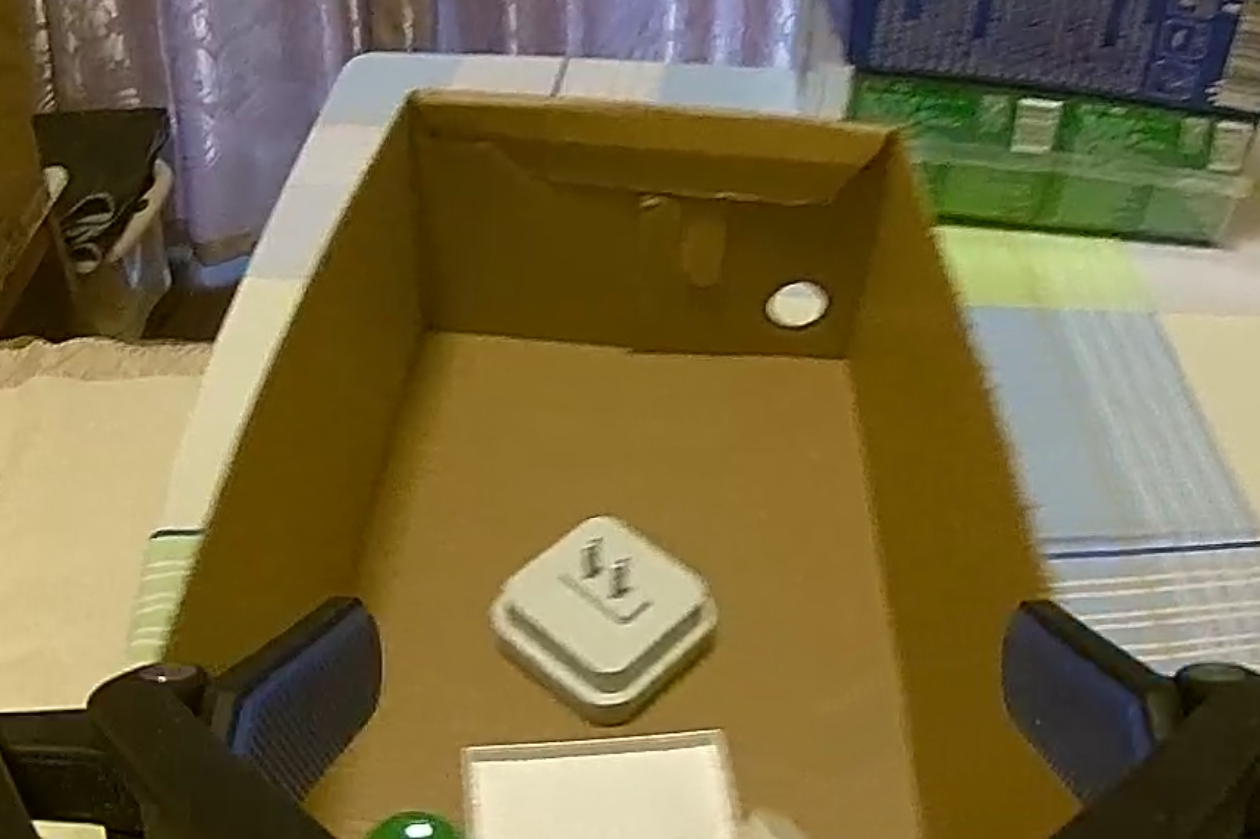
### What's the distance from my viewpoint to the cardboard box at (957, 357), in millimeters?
Depth: 358 mm.

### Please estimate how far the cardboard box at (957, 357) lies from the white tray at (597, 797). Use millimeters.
It's about 189 mm.

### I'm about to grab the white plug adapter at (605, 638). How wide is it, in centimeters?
Best guess: 6.5 cm.

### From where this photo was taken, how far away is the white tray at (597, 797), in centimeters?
34.4 cm.

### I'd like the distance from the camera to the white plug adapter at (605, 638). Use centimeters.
36.4 cm or so.

